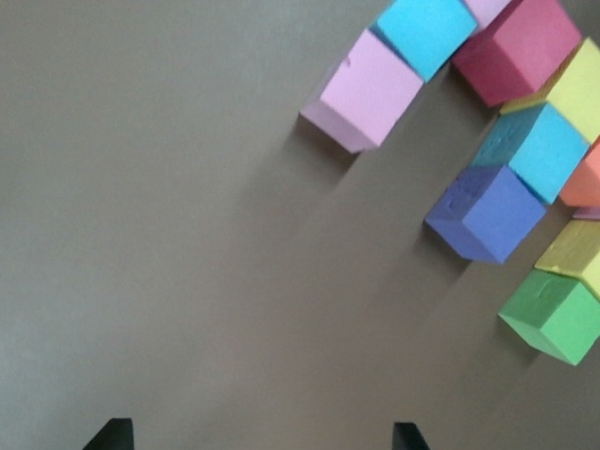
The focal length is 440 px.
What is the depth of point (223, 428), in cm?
41.1
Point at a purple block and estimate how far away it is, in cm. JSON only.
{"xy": [486, 213], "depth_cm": 36.7}
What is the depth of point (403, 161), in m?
0.405
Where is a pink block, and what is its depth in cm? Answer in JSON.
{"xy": [365, 93], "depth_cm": 32.5}
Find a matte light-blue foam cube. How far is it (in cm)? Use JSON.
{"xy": [532, 141], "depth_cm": 36.4}
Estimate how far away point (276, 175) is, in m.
0.381
